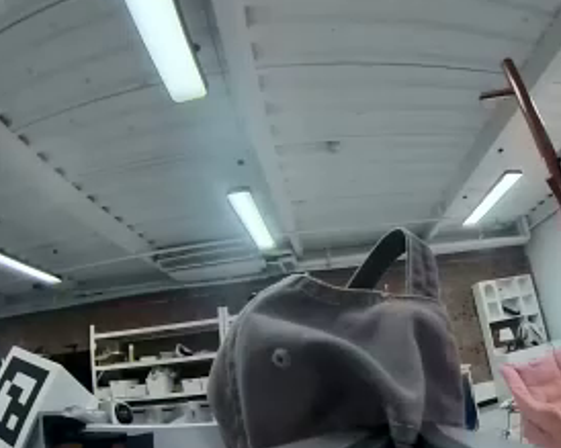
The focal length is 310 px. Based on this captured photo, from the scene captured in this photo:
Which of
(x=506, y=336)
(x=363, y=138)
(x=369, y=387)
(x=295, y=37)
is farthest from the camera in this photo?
(x=506, y=336)

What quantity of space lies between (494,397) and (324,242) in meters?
3.25

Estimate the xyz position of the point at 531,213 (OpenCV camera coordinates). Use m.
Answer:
(3.784, -0.297, 3.759)

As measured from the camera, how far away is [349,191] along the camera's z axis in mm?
3398

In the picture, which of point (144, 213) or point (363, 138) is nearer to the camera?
point (363, 138)

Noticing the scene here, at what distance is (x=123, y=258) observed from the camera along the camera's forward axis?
420.3 cm

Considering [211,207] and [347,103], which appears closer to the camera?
[347,103]

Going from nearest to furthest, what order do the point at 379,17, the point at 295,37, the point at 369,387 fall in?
the point at 369,387 < the point at 379,17 < the point at 295,37

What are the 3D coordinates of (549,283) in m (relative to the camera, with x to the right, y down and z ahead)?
(3.866, 0.792, 3.317)

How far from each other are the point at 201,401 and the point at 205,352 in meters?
0.61

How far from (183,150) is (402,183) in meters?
2.17

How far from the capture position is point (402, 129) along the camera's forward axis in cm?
250.0

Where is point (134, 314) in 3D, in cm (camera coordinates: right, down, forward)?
(-216.9, 120.7, 458.7)

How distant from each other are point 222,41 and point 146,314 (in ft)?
12.88

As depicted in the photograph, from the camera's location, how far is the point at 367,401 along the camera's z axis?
3.60 inches

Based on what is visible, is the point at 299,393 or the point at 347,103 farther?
the point at 347,103

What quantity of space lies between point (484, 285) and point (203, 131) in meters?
3.97

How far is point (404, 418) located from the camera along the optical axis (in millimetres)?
82

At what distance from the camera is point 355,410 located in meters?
0.09

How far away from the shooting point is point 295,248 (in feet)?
13.74

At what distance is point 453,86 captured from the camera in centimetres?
201.8

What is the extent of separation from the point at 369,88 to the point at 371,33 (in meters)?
0.45

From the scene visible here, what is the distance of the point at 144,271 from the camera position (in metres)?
4.63
